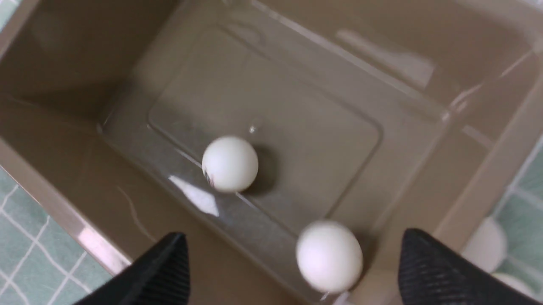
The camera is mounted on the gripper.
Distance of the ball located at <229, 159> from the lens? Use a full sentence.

The camera sees the ball located at <229, 159> at a depth of 10.4 in.

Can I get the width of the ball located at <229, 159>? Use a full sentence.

The true width of the ball located at <229, 159> is 1.6 in.

